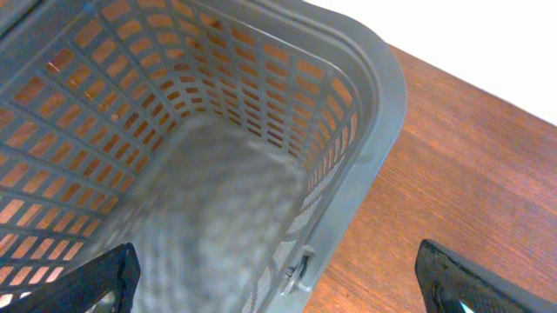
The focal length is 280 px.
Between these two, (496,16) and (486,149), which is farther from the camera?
(486,149)

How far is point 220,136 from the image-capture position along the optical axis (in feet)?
1.505

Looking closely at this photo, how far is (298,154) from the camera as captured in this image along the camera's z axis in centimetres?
41.9

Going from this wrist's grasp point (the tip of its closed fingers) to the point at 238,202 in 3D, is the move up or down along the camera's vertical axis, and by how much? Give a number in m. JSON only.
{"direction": "down", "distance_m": 0.033}

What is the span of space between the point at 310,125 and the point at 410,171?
0.747 ft

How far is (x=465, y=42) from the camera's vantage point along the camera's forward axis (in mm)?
461

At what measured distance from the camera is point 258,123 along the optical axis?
16.06 inches

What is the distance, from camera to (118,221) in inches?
16.20

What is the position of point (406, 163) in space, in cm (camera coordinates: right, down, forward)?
(20.8, 0.9, 46.1)

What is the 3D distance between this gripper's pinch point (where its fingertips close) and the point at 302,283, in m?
0.063

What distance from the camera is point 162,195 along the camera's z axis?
16.80 inches

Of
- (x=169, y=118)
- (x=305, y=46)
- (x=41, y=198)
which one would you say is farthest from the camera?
(x=169, y=118)

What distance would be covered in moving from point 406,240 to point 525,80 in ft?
1.066

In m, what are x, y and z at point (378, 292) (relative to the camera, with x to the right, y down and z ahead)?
(0.139, 0.191, 0.396)

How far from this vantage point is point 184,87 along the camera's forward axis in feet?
1.337

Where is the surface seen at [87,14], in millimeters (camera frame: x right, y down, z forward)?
(-171, -127, 248)

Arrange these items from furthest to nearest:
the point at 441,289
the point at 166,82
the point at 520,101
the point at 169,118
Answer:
the point at 520,101
the point at 169,118
the point at 166,82
the point at 441,289

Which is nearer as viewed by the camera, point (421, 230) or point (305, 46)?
point (305, 46)

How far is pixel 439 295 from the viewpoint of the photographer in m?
0.080

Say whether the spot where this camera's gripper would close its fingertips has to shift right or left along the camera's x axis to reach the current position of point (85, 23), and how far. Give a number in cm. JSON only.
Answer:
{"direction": "left", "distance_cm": 17.4}

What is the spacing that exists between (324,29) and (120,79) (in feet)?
0.795

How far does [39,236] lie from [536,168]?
0.705 metres

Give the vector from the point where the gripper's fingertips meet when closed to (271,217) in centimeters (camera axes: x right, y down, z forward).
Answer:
(-1.1, 5.4, 31.6)

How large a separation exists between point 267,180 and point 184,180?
127 millimetres

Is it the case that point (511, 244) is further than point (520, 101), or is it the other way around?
point (520, 101)

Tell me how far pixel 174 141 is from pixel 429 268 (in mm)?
430

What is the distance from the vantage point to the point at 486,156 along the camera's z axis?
1.511 feet
